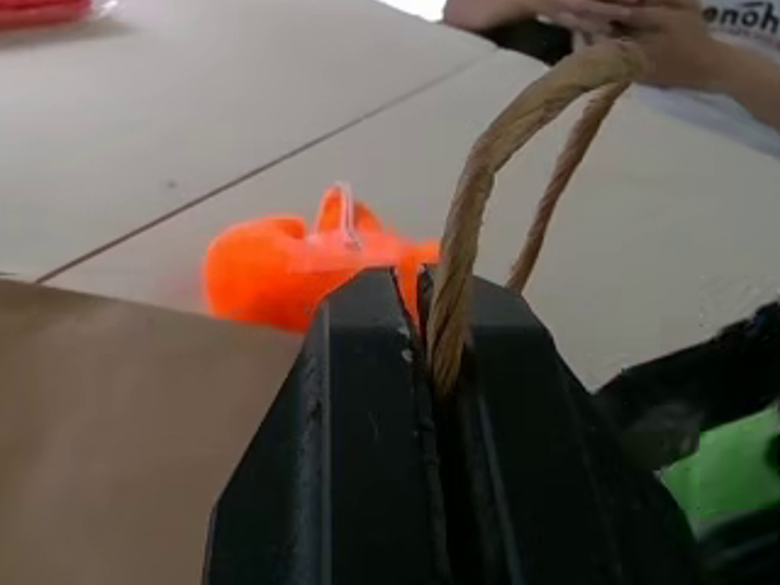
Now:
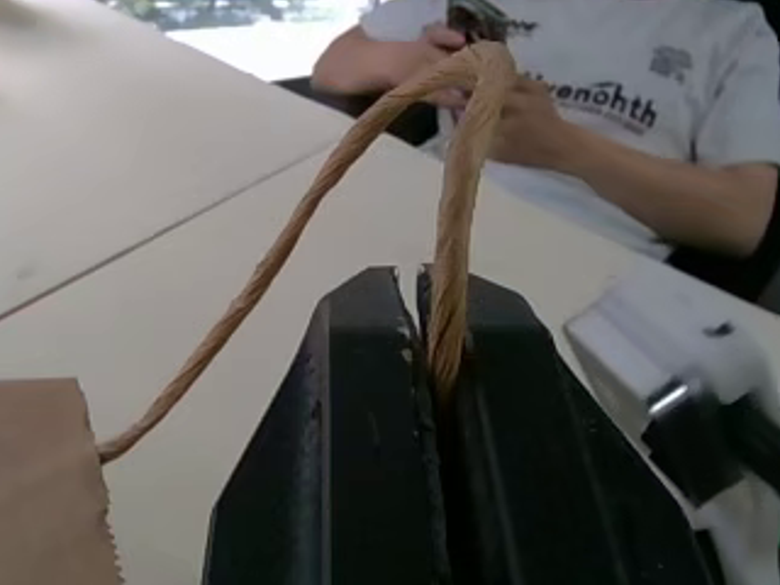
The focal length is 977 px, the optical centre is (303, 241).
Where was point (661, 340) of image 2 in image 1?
moved
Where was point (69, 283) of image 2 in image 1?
[214, 194]
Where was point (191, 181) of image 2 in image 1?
[328, 101]
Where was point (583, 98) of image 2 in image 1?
[730, 20]
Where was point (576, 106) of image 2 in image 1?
[722, 28]
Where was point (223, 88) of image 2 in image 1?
[355, 17]
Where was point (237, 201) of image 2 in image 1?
[374, 119]
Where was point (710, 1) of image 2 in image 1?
out of view
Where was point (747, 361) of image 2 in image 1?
moved
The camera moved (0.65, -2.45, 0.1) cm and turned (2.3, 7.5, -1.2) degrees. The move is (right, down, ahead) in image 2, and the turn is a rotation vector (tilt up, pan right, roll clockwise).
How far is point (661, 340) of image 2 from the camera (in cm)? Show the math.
In image 1: it moved, so can't triangulate
Depth by eye ≈ 23.0 cm
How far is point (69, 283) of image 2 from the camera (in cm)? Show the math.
In image 1: (214, 194)
Lens distortion: small
Without the rotation = (214, 194) rotated by (-2.3, -7.5, 1.2) degrees = (84, 229)
Parallax in y = 229 - 283 = -54 px
Pixels from centre = 229 - 241 = -12 px
Depth = (focal length * move down - pixels from centre * move ahead) / parallax = (977 * (-2.45) - (-12) * 0.1) / (-54) = (-2393.65 - (-1.2)) / (-54) = -2392.45 / (-54) = 44.3 cm
